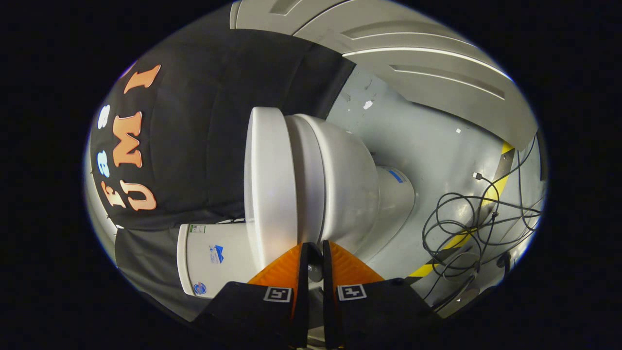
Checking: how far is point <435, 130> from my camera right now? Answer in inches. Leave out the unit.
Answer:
8.8
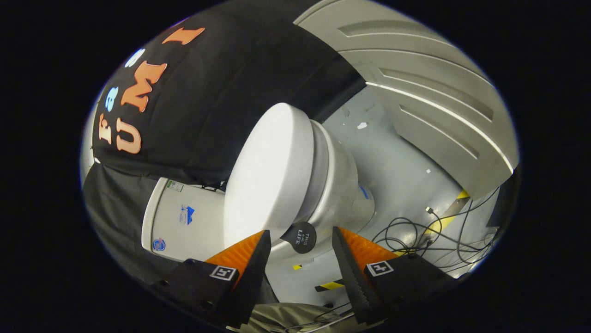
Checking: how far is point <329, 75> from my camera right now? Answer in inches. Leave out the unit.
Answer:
23.0
